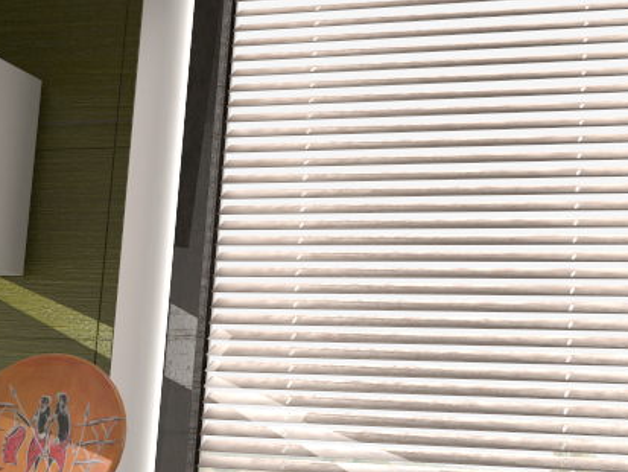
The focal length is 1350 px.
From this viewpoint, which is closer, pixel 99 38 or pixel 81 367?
pixel 81 367

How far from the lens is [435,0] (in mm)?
2958

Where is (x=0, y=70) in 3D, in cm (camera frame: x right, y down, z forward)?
(-65, -34, 293)

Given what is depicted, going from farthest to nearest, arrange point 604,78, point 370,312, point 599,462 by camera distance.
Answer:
1. point 604,78
2. point 370,312
3. point 599,462

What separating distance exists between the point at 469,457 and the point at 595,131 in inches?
466

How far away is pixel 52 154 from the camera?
9.95 ft

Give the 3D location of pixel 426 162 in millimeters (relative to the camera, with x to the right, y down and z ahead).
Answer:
(239, -156, 2877)

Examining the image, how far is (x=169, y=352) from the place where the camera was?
9.84 ft

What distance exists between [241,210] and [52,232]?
0.41 meters

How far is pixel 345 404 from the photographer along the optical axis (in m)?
2.84

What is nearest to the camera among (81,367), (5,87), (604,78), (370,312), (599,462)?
(81,367)

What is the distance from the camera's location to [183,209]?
3.06m

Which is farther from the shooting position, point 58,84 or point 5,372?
point 58,84

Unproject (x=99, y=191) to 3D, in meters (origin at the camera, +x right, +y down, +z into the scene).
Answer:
(-0.45, -0.09, 2.97)

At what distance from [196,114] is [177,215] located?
0.23 m

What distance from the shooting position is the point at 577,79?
14.1 m

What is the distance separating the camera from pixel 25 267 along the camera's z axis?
300 cm

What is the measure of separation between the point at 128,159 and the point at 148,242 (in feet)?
0.63

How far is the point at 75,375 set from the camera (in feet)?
4.52

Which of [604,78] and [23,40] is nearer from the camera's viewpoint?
[23,40]

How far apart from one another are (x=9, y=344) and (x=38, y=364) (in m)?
1.63

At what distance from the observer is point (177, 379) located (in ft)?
9.77

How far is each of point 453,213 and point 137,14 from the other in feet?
33.9
